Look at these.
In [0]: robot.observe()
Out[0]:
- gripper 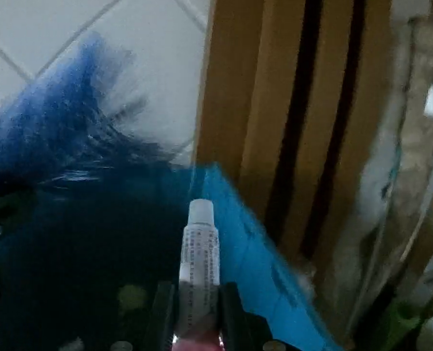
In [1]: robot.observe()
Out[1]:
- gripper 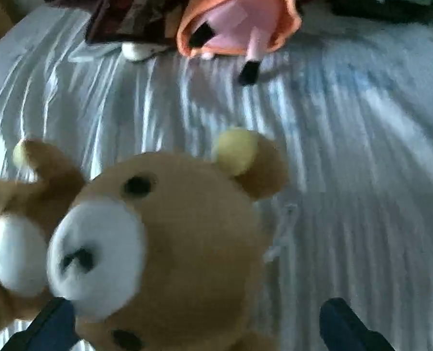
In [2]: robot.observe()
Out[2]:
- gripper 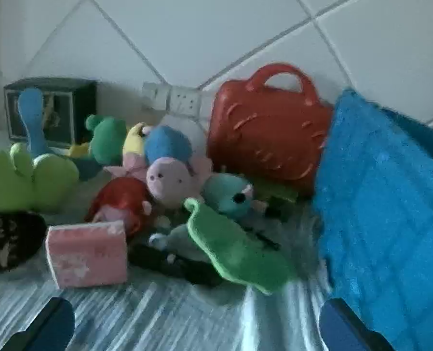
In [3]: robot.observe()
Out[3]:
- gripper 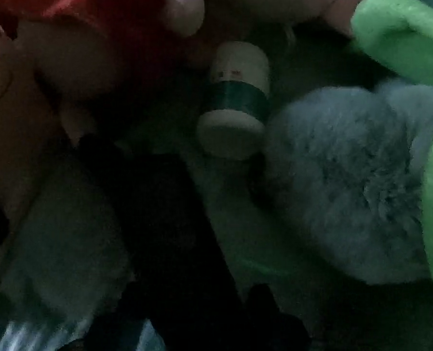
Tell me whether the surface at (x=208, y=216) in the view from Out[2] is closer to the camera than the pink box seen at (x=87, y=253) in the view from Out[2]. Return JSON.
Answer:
{"result": false}
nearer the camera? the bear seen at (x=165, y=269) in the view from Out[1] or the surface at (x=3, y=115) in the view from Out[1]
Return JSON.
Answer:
{"result": "bear seen at (x=165, y=269) in the view from Out[1]"}
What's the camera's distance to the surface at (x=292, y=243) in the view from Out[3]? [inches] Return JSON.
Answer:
{"result_in": 5}
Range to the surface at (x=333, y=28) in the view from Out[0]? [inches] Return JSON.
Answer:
{"result_in": 25}
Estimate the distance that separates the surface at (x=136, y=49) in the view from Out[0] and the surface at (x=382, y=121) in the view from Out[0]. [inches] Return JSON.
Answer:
{"result_in": 28}
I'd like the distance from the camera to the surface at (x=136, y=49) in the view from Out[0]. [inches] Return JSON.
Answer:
{"result_in": 26}
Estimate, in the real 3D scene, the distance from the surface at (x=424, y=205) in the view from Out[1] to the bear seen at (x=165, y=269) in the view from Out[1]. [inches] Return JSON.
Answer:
{"result_in": 8}
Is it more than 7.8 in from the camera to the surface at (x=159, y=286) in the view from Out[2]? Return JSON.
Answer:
{"result": true}
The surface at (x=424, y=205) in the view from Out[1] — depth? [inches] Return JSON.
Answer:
{"result_in": 7}
